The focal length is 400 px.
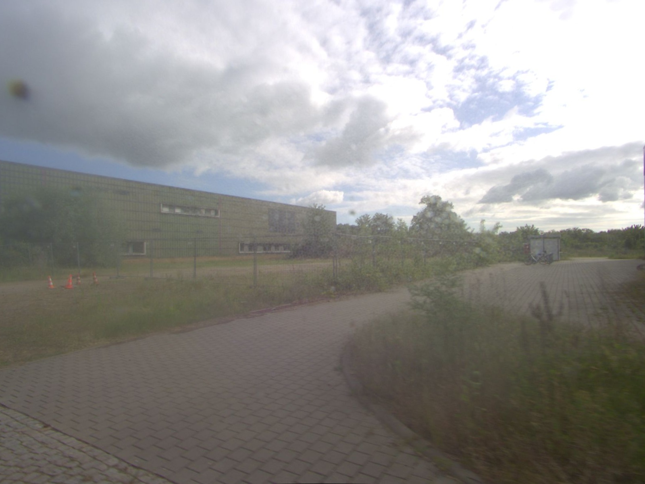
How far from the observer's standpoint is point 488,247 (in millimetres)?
31315

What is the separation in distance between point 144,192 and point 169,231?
6264 millimetres

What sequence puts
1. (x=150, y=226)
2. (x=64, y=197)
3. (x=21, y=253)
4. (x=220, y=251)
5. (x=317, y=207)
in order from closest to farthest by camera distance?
(x=21, y=253)
(x=64, y=197)
(x=150, y=226)
(x=317, y=207)
(x=220, y=251)

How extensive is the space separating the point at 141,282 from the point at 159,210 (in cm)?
4015

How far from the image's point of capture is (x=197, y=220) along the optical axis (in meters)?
59.9

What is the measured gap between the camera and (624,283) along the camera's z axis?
43.5ft

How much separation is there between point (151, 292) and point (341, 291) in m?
6.90

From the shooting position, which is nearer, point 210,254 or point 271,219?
point 210,254

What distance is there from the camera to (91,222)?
31.0 m

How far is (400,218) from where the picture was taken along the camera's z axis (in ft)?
53.6

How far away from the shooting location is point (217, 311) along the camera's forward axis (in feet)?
28.8

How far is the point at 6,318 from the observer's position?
9115 millimetres

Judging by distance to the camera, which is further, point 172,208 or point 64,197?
point 172,208

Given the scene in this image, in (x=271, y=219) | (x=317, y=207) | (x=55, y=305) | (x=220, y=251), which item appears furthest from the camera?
(x=271, y=219)

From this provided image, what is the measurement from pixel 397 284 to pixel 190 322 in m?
10.2

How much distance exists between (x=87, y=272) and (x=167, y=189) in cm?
3284

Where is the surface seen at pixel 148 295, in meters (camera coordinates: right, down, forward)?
(-5.76, 1.68, 13.00)

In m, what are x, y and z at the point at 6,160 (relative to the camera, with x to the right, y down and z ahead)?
(-31.61, -7.86, 39.54)

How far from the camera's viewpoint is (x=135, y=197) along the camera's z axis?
5137 centimetres

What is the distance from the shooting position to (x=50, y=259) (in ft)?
94.5

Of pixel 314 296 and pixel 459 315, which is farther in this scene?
pixel 314 296

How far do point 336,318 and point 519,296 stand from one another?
6.21 m

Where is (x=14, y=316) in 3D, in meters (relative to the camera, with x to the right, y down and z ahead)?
(-7.38, 1.71, 9.41)
